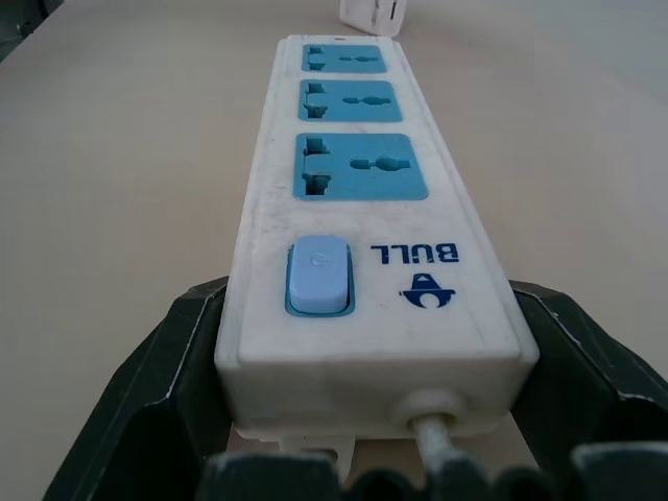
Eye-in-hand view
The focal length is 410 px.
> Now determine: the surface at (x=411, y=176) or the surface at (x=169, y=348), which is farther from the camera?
surface at (x=411, y=176)
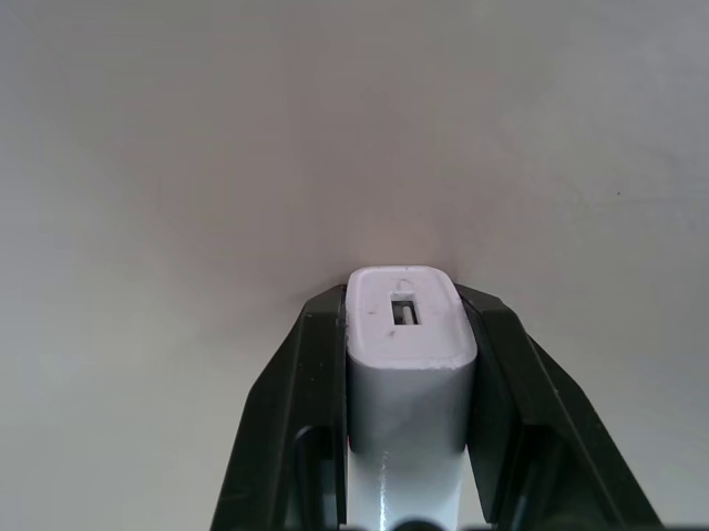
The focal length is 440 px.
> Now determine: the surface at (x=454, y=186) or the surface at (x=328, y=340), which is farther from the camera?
surface at (x=454, y=186)
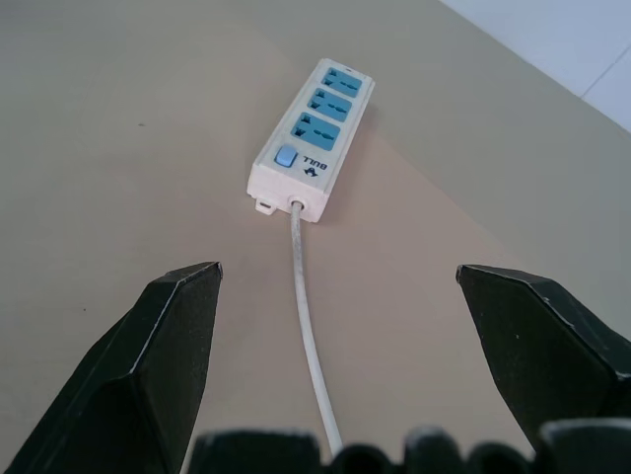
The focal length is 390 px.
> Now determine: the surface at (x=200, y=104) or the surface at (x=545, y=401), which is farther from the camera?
surface at (x=200, y=104)
